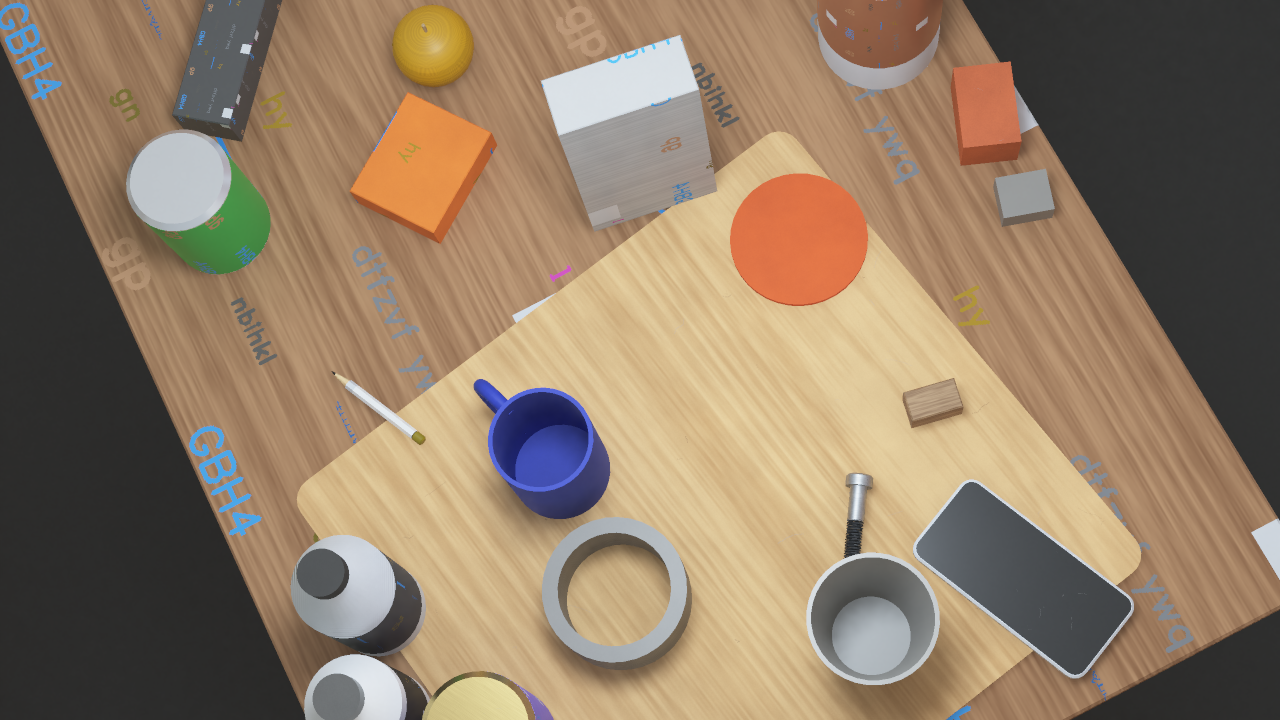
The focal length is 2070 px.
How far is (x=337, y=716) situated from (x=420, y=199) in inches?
15.62

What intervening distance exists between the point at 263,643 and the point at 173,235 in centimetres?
98.3

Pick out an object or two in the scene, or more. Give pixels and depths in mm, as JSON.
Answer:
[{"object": "box", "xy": [423, 167], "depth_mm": 1492}, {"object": "coaster", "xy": [799, 239], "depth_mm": 1473}]

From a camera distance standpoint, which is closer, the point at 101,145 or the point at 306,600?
the point at 306,600

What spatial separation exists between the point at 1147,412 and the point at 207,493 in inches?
26.08

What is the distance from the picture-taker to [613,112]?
51.35 inches

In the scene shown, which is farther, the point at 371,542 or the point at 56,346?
the point at 56,346

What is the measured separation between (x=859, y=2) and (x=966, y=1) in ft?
3.624

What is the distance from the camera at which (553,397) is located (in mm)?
1373

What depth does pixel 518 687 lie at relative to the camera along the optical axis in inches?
51.53

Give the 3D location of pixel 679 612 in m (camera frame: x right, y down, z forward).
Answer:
(0.026, 0.167, 1.370)

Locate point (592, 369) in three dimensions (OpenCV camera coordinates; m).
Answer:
(-0.034, 0.007, 1.467)

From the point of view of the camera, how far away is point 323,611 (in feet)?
4.267

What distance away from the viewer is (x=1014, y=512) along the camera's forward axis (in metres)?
1.405

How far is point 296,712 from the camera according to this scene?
7.515ft

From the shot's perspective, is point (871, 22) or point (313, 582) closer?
point (313, 582)

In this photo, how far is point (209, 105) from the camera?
151.2 cm

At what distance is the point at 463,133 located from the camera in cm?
149.6
